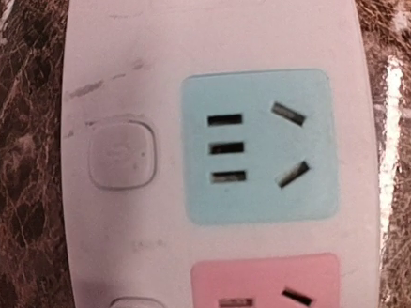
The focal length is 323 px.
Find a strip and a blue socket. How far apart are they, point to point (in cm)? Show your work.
Strip: pixel (123, 51), depth ≈ 7.2 cm
Blue socket: pixel (259, 147), depth ≈ 6.9 cm
Offset across the image ≈ 4.0 cm
Depth offset = 7.2 - 6.9 = 0.3 cm
Total distance = √(offset across the image² + depth offset²) = √(4.0² + 0.3²) = 4.0 cm
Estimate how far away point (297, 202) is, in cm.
6.9
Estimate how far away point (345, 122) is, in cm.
7.0
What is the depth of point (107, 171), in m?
0.071
